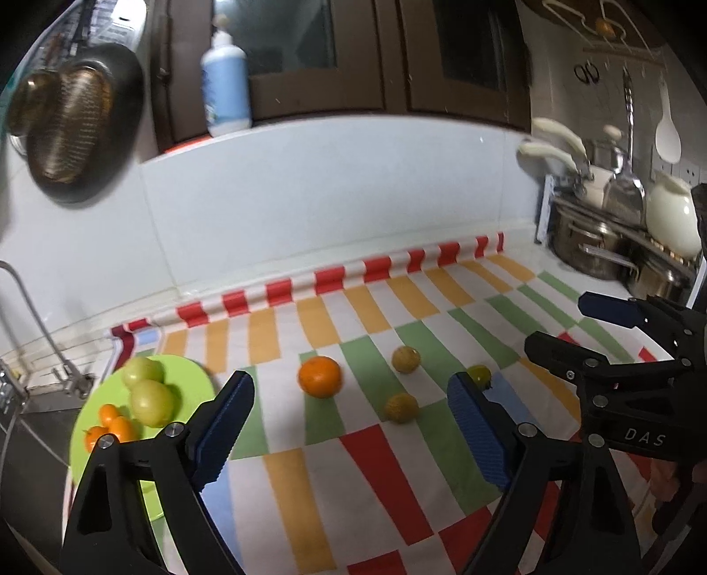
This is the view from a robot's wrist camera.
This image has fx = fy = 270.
(1) Compute the depth of point (x=462, y=206) in camera coordinates.
(A) 42.9 centimeters
(B) 93.0 centimeters
Solution: (A)
(2) Compute the depth of the yellowish fruit near (x=405, y=358) in camera coordinates.
(A) 25.8 centimeters
(B) 43.6 centimeters
Solution: (A)
(3) Compute the depth of point (x=295, y=368) in camera coordinates.
(A) 82.8 centimeters
(B) 28.4 centimeters
(C) 16.6 centimeters
(D) 48.5 centimeters
Solution: (B)
(4) Compute the depth of point (x=539, y=195) in camera coordinates.
(A) 47.7 centimeters
(B) 25.7 centimeters
(C) 7.5 centimeters
(D) 13.8 centimeters
Solution: (A)
(5) Compute the depth of point (x=518, y=239) in camera coordinates.
(A) 49.2 centimeters
(B) 121.3 centimeters
(C) 77.2 centimeters
Solution: (A)
(6) Compute the depth of point (x=182, y=396) in camera coordinates.
(A) 24.0 centimeters
(B) 70.1 centimeters
(C) 41.0 centimeters
Solution: (A)
(7) farther from camera: point (x=401, y=234) or point (x=509, y=379)?
(A) point (x=401, y=234)
(B) point (x=509, y=379)
Solution: (A)
(8) What's the spatial distance between point (x=182, y=396) and the yellowish fruit near (x=405, y=358)?
(A) 8.5 centimeters
(B) 24.1 centimeters
(C) 5.1 centimeters
(D) 14.3 centimeters
Solution: (B)
